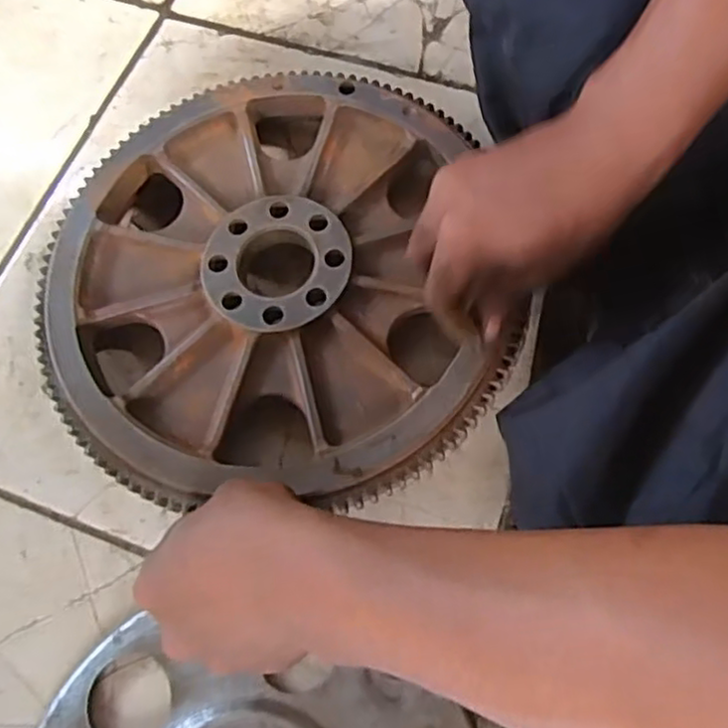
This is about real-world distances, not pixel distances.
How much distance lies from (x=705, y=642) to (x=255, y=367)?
31.2cm

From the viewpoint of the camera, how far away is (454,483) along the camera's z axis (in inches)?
17.62

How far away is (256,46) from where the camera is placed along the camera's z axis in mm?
579

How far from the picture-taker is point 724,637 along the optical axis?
7.07 inches

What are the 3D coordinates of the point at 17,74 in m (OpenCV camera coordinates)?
(-0.290, -0.243, 0.585)

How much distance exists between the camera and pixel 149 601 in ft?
1.06

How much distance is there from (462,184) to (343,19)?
32.2 centimetres

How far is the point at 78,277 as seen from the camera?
1.525 feet

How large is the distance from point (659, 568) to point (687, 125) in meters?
0.21

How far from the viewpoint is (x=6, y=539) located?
45.5cm

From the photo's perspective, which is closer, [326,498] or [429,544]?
[429,544]

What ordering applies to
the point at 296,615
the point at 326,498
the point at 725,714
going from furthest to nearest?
the point at 326,498 > the point at 296,615 > the point at 725,714

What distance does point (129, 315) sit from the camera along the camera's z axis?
0.46 metres

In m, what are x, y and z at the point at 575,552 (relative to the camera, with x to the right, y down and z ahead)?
(0.065, 0.058, 0.216)

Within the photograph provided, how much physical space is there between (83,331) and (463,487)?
26.2 cm

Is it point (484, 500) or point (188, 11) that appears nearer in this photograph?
point (484, 500)

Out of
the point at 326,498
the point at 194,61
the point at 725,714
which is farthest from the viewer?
the point at 194,61

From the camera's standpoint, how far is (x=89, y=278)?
0.47m

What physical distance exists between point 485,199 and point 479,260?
0.03 m

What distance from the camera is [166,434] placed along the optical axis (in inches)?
16.83

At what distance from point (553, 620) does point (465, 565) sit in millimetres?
34

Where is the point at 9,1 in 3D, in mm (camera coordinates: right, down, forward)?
(-314, -322, 615)

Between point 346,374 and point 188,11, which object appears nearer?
point 346,374
